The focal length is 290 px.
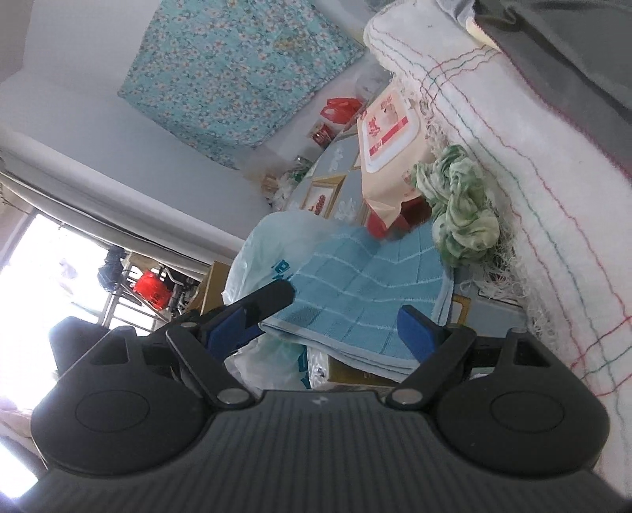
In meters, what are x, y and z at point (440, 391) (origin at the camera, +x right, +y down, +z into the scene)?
(0.029, 0.035, 0.061)

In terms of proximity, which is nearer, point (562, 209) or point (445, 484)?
point (445, 484)

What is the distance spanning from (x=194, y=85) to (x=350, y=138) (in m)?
1.441

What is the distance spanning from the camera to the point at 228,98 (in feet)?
4.938

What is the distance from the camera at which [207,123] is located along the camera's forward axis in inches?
63.14

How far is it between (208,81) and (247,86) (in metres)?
0.238

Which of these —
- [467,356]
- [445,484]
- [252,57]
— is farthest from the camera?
[252,57]

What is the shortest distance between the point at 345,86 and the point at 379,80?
0.234 m

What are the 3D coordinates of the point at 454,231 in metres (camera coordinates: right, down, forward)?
(0.083, -0.010, 0.171)

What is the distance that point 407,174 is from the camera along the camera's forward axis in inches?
10.29

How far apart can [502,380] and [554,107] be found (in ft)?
0.555

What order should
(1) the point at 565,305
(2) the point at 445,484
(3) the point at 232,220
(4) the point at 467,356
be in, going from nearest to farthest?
(2) the point at 445,484 → (4) the point at 467,356 → (1) the point at 565,305 → (3) the point at 232,220

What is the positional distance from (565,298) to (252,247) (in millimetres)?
302

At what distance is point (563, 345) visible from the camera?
4.07 inches

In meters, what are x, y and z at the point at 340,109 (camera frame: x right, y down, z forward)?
(0.116, -0.814, 1.588)

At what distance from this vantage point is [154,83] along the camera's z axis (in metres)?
1.406

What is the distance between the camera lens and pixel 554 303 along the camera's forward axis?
11.4 cm

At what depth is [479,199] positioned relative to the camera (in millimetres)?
160

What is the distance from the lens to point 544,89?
0.130 meters

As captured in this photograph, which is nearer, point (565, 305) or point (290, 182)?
point (565, 305)

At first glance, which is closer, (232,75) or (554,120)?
(554,120)

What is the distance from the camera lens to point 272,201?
2009 millimetres

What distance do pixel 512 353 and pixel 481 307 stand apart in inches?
5.35
